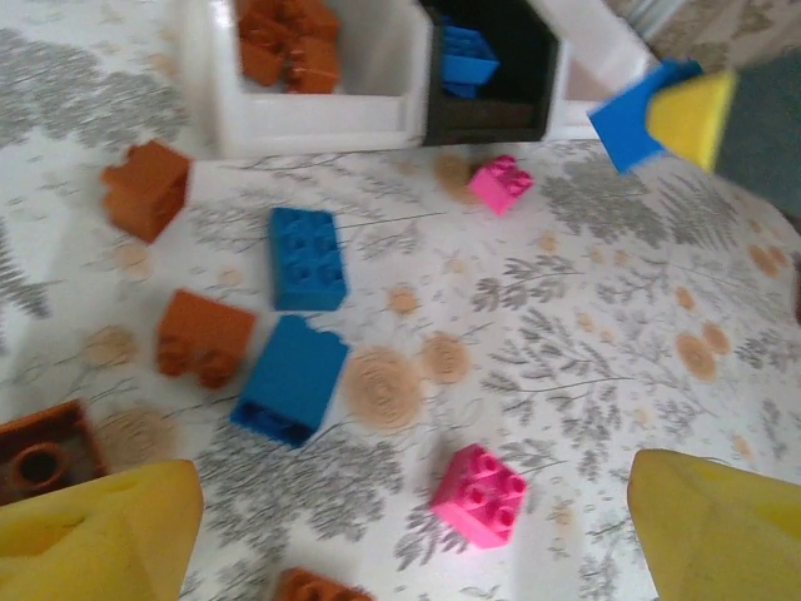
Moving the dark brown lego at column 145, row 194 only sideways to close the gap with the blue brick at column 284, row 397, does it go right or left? Right
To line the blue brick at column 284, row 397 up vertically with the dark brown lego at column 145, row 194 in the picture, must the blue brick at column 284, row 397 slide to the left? Yes
